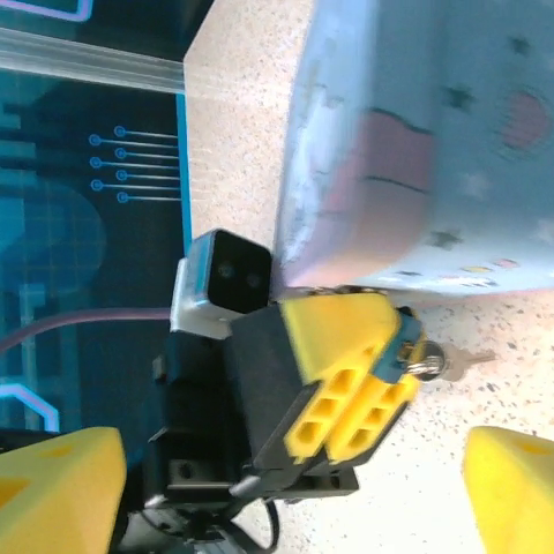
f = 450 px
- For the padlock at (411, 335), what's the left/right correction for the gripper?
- 1.7 in to the right
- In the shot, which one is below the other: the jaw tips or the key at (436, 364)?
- the jaw tips
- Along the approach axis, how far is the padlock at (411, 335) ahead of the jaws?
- roughly 2.6 in
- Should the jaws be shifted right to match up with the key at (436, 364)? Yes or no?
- yes
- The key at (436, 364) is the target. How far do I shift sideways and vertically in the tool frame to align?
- 2.1 in to the right and 1.0 in down
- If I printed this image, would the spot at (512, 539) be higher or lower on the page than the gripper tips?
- lower
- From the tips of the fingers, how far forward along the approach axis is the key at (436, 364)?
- roughly 2.5 in
